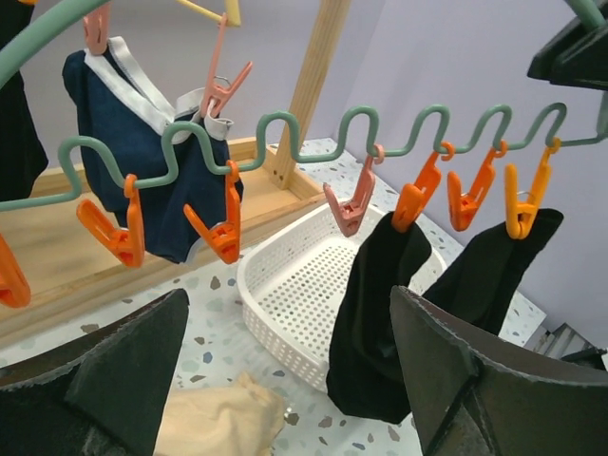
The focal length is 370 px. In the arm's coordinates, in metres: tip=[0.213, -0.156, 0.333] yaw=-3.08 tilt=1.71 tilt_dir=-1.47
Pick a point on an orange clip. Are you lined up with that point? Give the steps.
Orange clip: pixel (125, 244)
Spot straight below the gripper: below the image
Error right in the image: about -0.085 m
Error up in the image: about 0.063 m
Image right, in the arm's axes = (cos(yaw), sin(yaw)) = (cos(-3.08), sin(-3.08)) = (-0.998, -0.062)
Image up, in the arm's axes = (-sin(yaw), cos(yaw)) = (0.062, -0.998)
Move = error right * image right + error up * image up = -0.085 * (-0.998, -0.062) + 0.063 * (0.062, -0.998) = (0.089, -0.058) m
Target = tip + move = (0.213, -0.156) + (0.089, -0.058) = (0.302, -0.214) m
Distance to move = sqrt(0.089^2 + (-0.058)^2) = 0.106 m
Lined up (within 0.02 m)? 0.106 >= 0.02, so no
